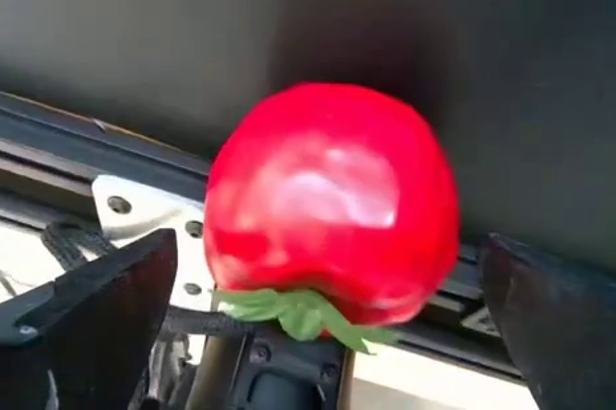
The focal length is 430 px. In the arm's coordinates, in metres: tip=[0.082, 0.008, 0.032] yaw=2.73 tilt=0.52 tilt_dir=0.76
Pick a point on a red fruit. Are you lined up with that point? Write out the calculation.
Red fruit: at (332, 205)
Going straight down, the gripper lands at: (353, 129)
Offset right in the image ≈ 0.000 m
Offset up in the image ≈ 0.021 m, ignoring height (the point only appears below the landing spot because of the viewpoint)
Image right, in the arm's axes = (cos(yaw), sin(yaw)) = (cos(2.73), sin(2.73)) = (-0.916, 0.400)
Image up, in the arm's axes = (-sin(yaw), cos(yaw)) = (-0.400, -0.916)
Move = offset right × image right + offset up × image up = 0.000 × (-0.916, 0.400) + 0.021 × (-0.400, -0.916) = (-0.008, -0.019) m
Target = tip + move = (0.082, 0.008) + (-0.008, -0.019) = (0.074, -0.011) m
Distance to move = √((-0.008)² + (-0.019)²) = 0.021 m
Lined up (within 0.02 m)? 0.021 ≥ 0.02, so no
